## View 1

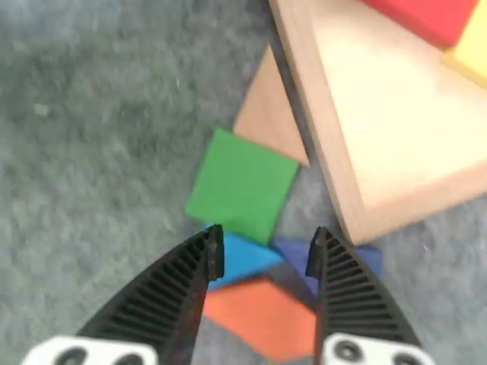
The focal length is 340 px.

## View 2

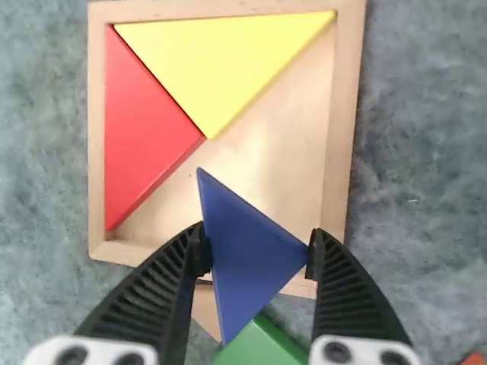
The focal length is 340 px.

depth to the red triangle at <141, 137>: 16.7 centimetres.
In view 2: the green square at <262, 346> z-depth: 15.9 centimetres.
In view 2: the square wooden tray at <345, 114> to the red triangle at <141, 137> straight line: 9.5 centimetres.
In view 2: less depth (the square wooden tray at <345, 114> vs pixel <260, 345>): The square wooden tray at <345, 114>.
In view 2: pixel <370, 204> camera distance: 14.3 centimetres.
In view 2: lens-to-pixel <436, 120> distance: 13.1 centimetres.
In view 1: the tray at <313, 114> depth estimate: 13.9 centimetres.
